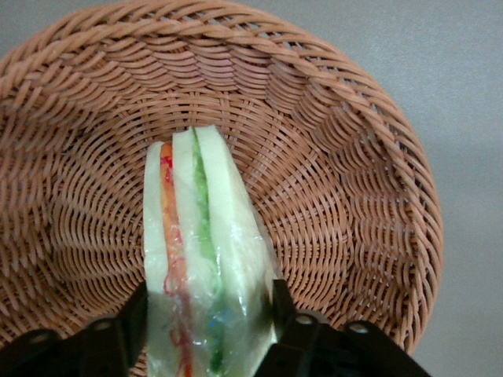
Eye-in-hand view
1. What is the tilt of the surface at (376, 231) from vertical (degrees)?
29°
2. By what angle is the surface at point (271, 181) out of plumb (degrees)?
84°
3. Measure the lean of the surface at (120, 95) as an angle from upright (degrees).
44°
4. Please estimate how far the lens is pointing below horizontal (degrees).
75°
